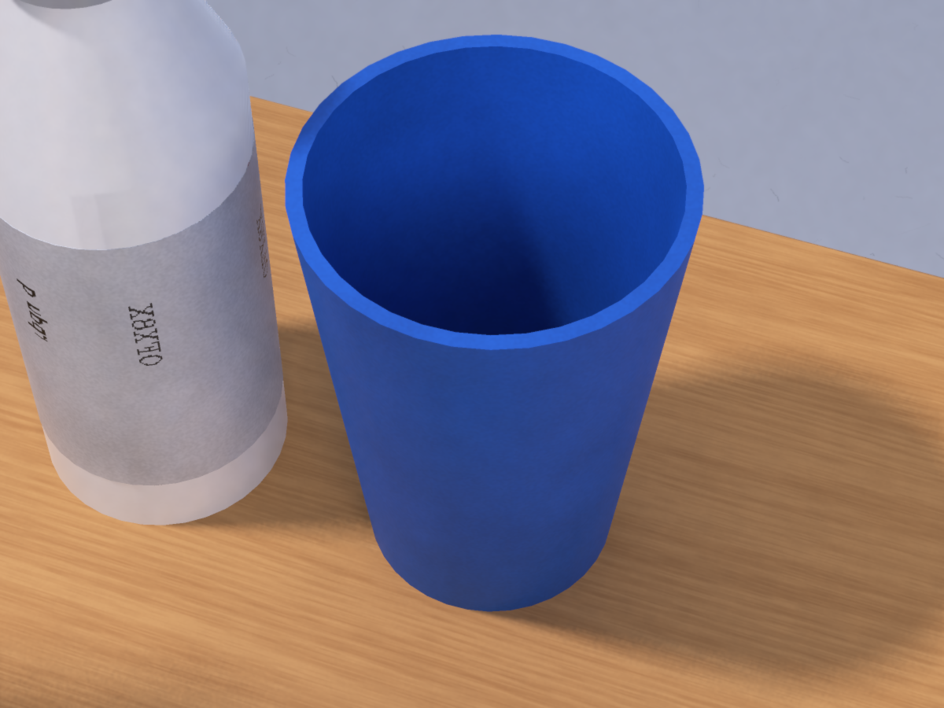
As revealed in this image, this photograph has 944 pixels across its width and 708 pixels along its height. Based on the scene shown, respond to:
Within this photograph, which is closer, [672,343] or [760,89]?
[672,343]

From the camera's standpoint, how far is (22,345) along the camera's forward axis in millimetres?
427

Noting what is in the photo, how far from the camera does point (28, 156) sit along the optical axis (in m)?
0.37

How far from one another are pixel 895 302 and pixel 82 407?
0.18m

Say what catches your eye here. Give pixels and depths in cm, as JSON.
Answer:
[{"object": "cup", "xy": [493, 244], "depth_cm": 43.3}]

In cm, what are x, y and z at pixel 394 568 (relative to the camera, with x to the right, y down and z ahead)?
(-1.6, 4.4, 44.7)

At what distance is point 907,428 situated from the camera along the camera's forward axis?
47.0 centimetres

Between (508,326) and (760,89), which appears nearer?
(508,326)

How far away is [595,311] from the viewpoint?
433 millimetres

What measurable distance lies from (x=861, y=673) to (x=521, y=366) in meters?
0.12

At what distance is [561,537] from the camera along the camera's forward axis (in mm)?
421

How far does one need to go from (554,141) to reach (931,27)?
1.11 metres

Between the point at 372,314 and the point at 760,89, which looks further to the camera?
the point at 760,89

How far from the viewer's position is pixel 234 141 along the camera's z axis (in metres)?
0.39

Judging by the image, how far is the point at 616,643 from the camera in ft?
1.44

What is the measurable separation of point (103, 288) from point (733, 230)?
0.17 m

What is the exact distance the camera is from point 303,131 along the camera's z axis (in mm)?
384

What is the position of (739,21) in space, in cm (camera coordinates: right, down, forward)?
(18.0, -22.4, 147.1)
